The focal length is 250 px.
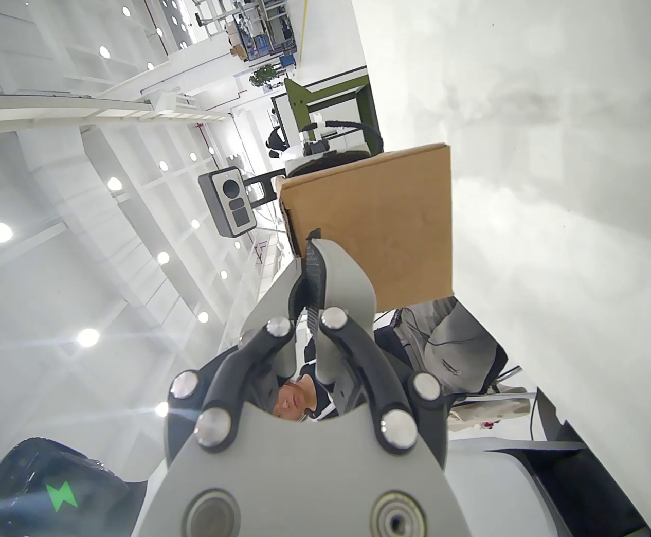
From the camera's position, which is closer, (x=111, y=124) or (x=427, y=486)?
(x=427, y=486)

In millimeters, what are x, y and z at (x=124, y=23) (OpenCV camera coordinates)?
(-3948, -4814, 3961)

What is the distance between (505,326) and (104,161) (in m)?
5.572

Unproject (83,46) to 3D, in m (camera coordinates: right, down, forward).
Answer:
(-3.861, -3.542, 3.152)

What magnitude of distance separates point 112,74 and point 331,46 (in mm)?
4108

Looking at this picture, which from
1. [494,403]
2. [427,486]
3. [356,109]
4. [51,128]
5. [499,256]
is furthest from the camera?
[51,128]

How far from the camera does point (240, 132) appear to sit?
610.0 centimetres

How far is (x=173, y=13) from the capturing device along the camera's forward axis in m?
4.493

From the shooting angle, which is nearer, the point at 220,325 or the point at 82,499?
the point at 82,499

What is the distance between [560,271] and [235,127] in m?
7.455

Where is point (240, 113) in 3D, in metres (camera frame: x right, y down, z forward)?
(-2.207, -3.928, 5.880)

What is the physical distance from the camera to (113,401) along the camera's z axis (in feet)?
10.676

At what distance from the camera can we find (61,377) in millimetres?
2759

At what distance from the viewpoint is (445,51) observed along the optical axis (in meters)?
0.255

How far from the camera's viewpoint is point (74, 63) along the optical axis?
3095 mm

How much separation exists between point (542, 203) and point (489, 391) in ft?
2.836

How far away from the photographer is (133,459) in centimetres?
316.0

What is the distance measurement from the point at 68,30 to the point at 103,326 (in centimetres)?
456.4

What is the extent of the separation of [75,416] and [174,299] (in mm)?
2097

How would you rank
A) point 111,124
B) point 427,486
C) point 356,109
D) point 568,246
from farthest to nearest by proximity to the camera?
point 111,124 > point 356,109 > point 568,246 > point 427,486

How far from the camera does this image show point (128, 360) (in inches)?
141.24

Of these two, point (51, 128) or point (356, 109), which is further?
point (51, 128)

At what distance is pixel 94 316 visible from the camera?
3313 millimetres
